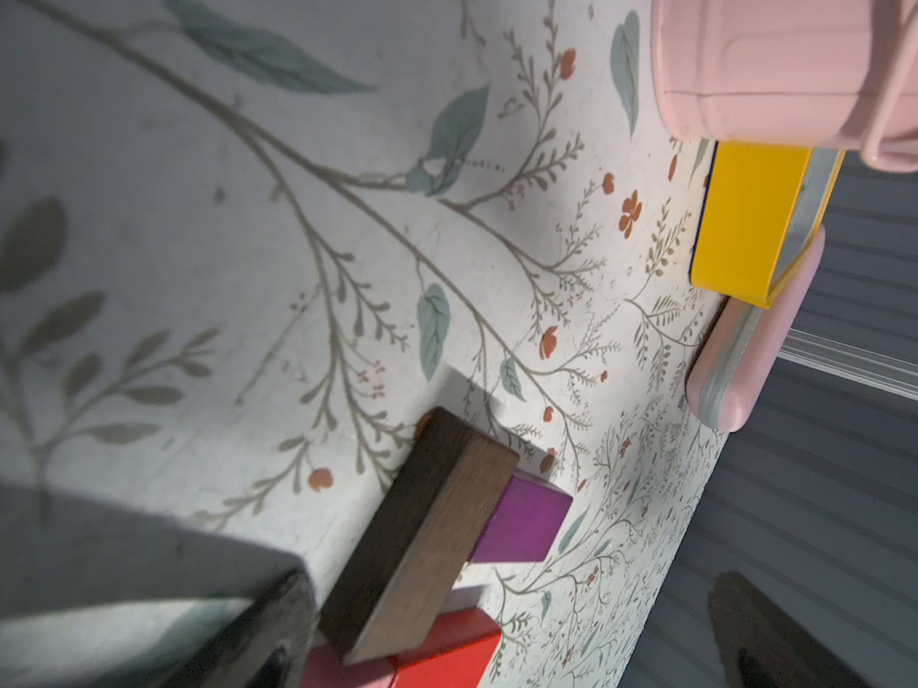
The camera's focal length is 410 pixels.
Q1. Teleop check — nudging the hand 0.02 metres forward, would it still be short of the purple block at column 520, row 531? (Y/N)
A1. Y

Q2. Along the approach direction, how far is the red block at column 439, row 672 past the fingertips?
A2. The red block at column 439, row 672 is 0.013 metres ahead.

Q3. Is the brown block at column 395, row 582 at a distance of less than 0.018 metres from the tips of the gripper fingers? (Y/N)
A3. N

Q4. Does the red block at column 439, row 672 appear on the left or right relative to the tool tip?
A4. Easy: left.

Q5. In the wrist-mounted camera's frame, is an up or a down shift needed to point at the red block at column 439, row 672?
A5. Head down to aim at the red block at column 439, row 672.

